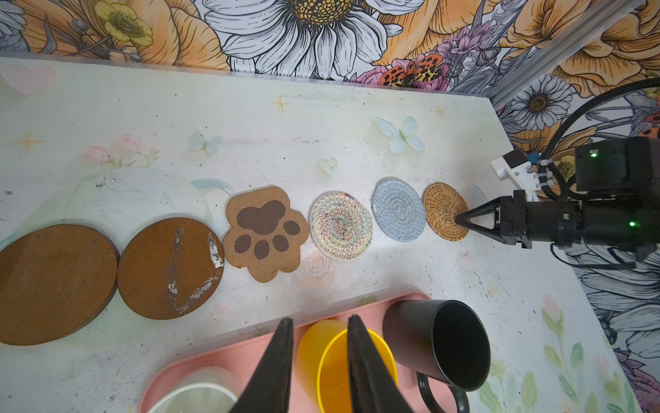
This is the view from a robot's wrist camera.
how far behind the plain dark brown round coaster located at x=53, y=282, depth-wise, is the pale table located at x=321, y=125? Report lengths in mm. 190 mm
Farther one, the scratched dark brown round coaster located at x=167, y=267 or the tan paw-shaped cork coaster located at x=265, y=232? the tan paw-shaped cork coaster
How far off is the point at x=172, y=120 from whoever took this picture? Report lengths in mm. 347 mm
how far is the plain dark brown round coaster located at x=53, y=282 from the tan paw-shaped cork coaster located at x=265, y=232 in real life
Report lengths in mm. 218 mm
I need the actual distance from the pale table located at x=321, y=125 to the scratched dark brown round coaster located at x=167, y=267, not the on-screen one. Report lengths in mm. 313 mm
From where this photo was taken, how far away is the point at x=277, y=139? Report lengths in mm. 389 mm
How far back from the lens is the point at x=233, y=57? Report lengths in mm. 410 mm
